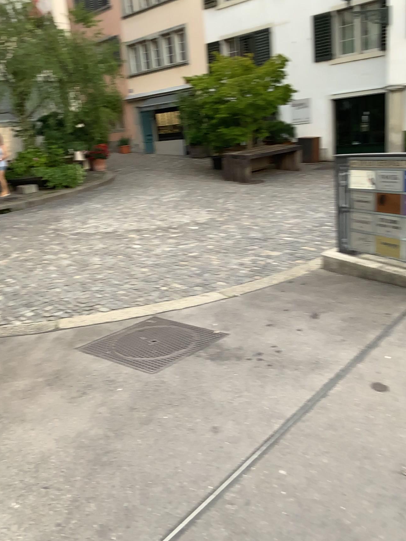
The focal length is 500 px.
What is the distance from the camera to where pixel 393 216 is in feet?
14.8

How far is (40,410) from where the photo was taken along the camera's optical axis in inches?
112

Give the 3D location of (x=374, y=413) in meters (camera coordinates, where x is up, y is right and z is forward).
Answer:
(-0.71, 0.86, 2.53)

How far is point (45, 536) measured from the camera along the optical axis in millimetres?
1895

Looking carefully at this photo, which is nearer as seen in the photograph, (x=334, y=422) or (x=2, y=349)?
(x=334, y=422)

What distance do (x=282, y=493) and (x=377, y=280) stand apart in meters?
3.12

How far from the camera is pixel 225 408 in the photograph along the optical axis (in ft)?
8.87

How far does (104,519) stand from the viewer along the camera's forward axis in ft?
6.41

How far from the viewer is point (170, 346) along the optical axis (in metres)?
3.67

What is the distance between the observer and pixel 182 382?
3.06 m

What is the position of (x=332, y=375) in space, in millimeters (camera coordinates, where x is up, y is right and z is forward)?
(-616, 758, 2967)

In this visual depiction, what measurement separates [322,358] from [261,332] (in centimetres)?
66

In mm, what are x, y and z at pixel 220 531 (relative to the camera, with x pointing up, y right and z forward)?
(-959, 65, 1854)

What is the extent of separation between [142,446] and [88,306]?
2536 millimetres

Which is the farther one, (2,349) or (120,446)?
(2,349)

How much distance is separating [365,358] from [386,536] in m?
1.46

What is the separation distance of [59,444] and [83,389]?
23.2 inches

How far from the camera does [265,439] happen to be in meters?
2.39

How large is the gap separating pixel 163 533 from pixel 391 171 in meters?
3.69

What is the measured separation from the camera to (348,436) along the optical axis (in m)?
2.36
